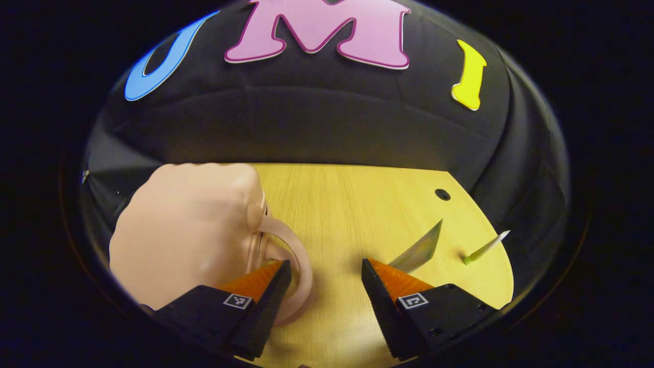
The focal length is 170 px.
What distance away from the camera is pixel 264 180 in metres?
0.341

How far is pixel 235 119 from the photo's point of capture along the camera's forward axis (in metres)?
0.271

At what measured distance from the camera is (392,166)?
16.76 inches

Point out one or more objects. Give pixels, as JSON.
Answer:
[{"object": "wooden table", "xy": [353, 200]}, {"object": "small peach suitcase", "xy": [184, 230]}]
